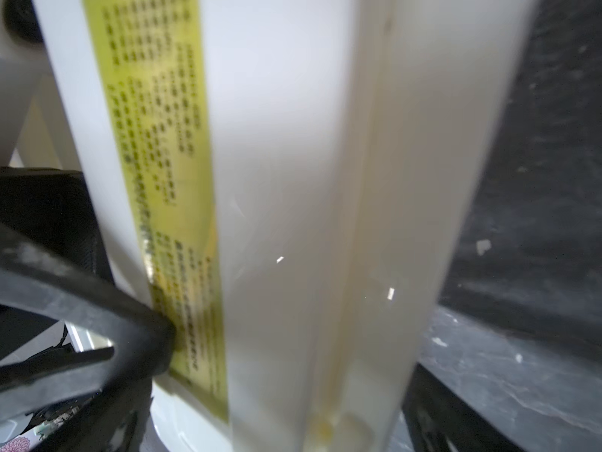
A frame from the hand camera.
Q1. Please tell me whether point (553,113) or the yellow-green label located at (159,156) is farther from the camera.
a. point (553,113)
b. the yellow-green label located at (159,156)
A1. a

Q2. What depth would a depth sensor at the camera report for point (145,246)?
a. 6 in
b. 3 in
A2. b

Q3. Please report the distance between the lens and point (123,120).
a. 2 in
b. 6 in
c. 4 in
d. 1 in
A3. a

